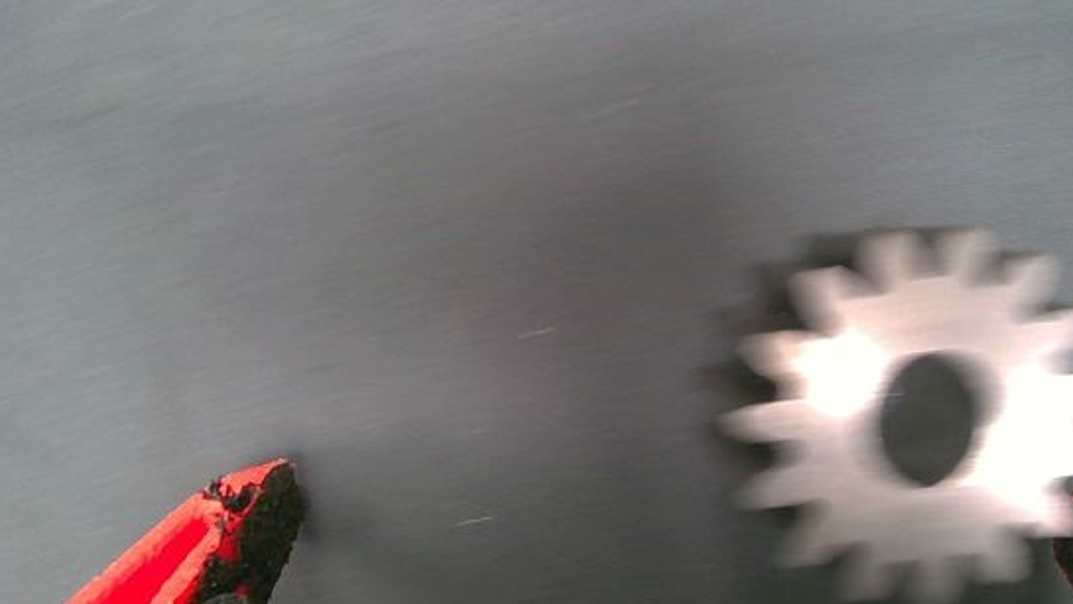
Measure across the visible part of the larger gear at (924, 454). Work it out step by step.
True size ~ 4.0 cm
Edges: (924, 242), (924, 601)
Size in pixels = 601 - 242 = 359 px
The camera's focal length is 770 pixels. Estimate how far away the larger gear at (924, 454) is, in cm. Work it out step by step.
Depth = focal length * true size / size in pixels = 770 * 4.0 / 359 = 8.6 cm
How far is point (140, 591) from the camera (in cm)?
7.2
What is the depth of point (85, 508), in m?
0.102
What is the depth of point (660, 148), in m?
0.102
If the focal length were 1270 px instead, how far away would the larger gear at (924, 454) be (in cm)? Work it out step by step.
Depth = focal length * true size / size in pixels = 1270 * 4.0 / 359 = 14.2 cm
